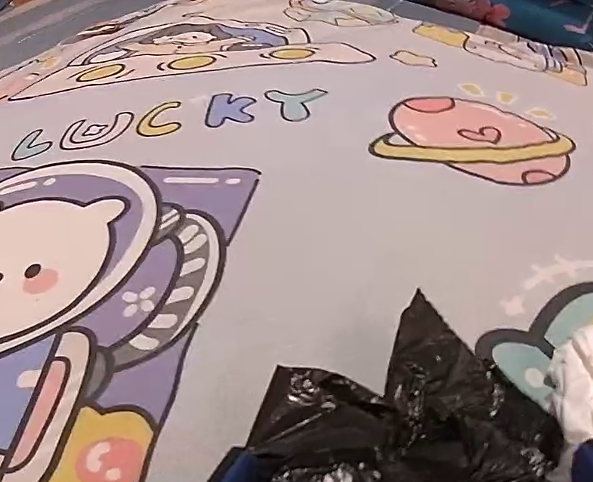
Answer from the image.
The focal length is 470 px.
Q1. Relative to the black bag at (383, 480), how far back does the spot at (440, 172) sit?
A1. 7.7 in

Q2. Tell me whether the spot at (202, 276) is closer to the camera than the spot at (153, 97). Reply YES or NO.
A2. YES

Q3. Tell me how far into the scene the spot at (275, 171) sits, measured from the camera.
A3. 11.3 in

